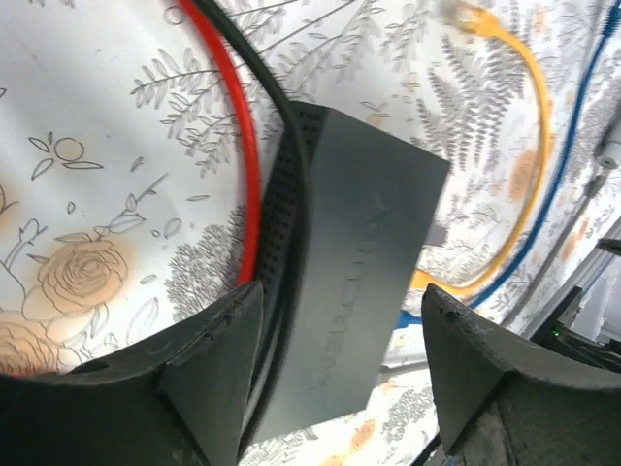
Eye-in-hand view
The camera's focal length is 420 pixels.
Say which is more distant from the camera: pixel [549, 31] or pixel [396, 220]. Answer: Pixel [549, 31], by depth.
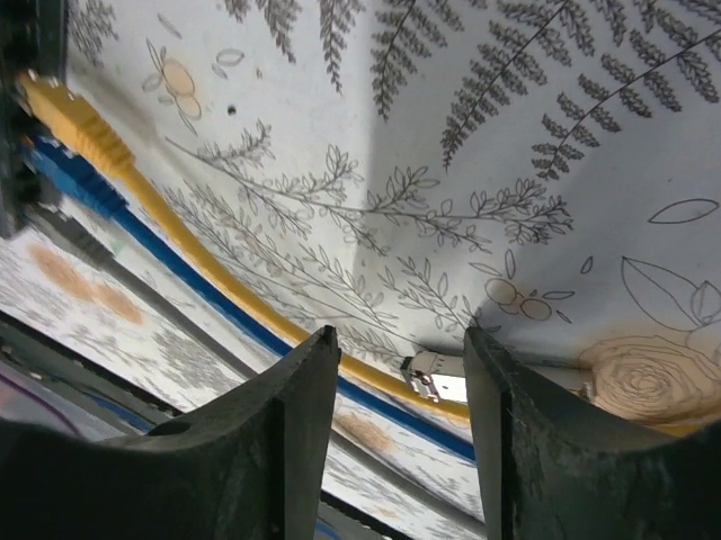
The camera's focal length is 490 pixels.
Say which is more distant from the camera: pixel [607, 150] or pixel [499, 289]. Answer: Pixel [499, 289], by depth.
